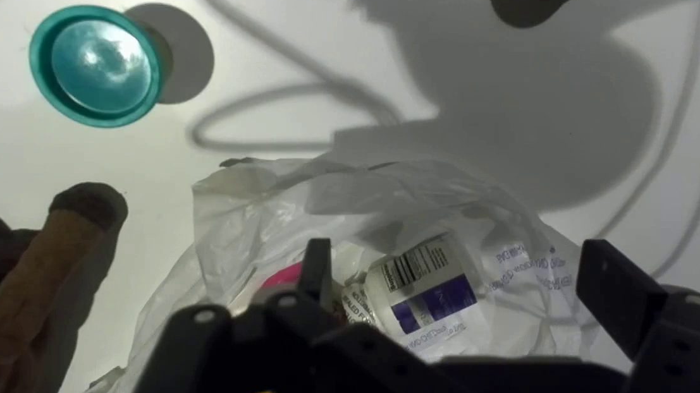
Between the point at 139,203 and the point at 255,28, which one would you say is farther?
the point at 139,203

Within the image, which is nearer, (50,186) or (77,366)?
(50,186)

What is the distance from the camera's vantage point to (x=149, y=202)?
28.2 centimetres

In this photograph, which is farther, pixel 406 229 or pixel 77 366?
pixel 77 366

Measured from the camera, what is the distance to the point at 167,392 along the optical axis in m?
0.086

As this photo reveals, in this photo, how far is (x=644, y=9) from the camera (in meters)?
0.275

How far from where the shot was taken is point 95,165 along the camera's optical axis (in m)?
0.270

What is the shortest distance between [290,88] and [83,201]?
0.129 meters

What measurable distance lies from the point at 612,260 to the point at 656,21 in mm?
222

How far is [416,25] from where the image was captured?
0.860ft

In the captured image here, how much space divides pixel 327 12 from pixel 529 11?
0.389 feet

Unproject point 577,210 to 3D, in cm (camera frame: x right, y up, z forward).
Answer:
(16.2, -1.0, 32.4)

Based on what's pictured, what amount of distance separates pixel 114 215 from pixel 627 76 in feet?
1.078

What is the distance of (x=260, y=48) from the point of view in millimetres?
257

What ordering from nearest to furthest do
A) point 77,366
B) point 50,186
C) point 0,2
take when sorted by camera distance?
point 0,2, point 50,186, point 77,366

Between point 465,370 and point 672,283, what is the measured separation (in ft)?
1.185

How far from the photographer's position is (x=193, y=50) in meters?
0.253

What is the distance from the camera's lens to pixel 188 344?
0.324 feet

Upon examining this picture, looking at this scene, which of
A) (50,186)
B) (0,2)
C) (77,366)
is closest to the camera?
(0,2)

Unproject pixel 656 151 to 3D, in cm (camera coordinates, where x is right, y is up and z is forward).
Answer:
(21.3, 3.1, 31.4)

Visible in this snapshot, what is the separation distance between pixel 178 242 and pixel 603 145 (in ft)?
0.938

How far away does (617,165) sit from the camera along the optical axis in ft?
1.031

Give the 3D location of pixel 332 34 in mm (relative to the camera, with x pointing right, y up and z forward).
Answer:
(-10, 91, 259)
